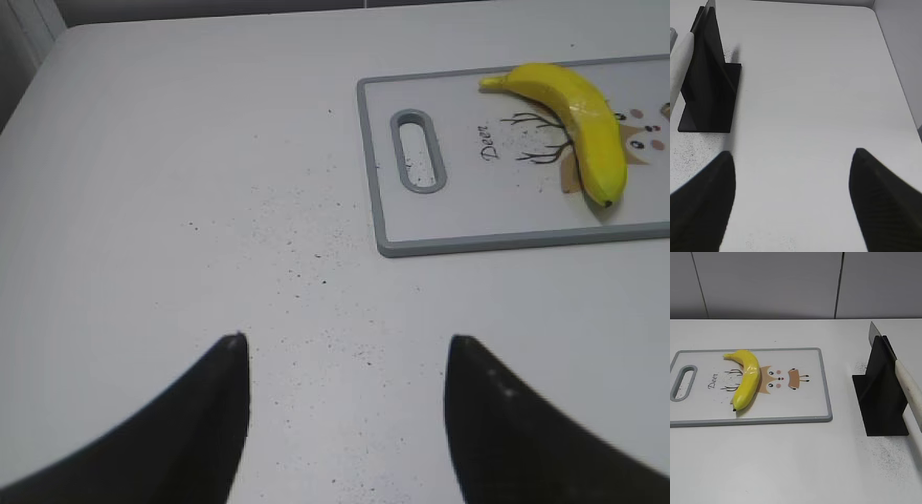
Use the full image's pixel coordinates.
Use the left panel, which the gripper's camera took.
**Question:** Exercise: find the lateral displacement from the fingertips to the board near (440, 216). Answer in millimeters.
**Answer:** 80 mm right

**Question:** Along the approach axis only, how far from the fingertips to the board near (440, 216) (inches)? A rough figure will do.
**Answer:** 12 in

